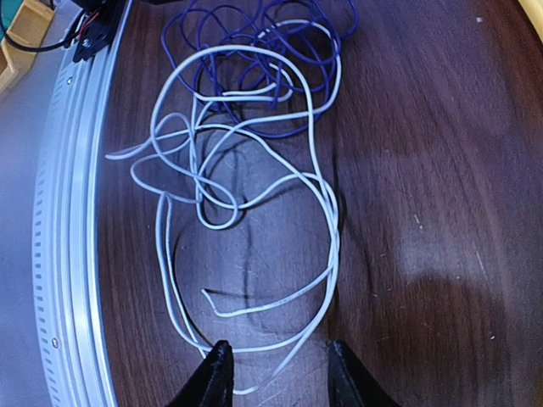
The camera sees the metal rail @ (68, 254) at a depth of 20 cm.
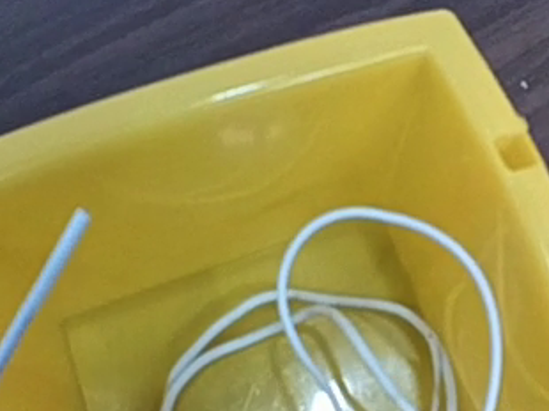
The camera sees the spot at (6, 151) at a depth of 10 cm.
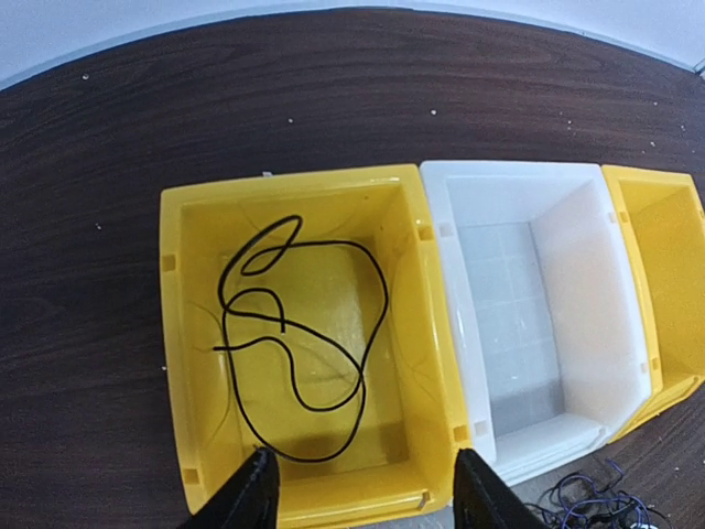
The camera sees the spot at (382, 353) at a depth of 22 cm.
